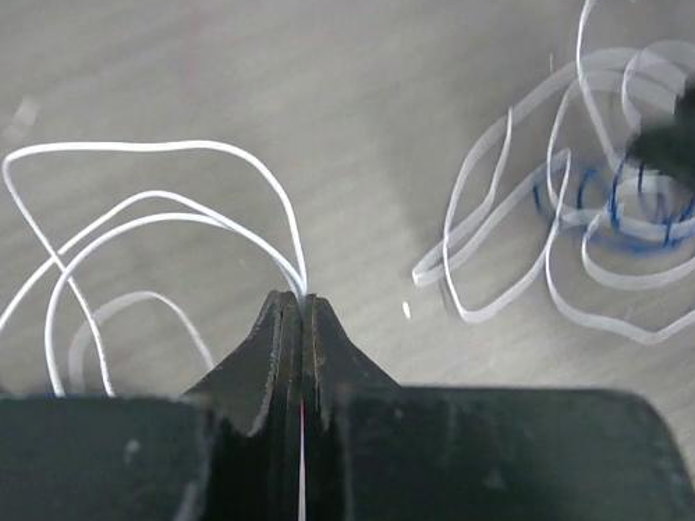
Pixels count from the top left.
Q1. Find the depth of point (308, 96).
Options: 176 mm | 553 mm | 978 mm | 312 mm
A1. 312 mm

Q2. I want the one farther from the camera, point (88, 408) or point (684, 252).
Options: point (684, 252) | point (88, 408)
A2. point (684, 252)

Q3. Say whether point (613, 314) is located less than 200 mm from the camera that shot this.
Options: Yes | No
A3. No

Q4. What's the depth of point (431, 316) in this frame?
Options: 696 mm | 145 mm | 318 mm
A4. 318 mm

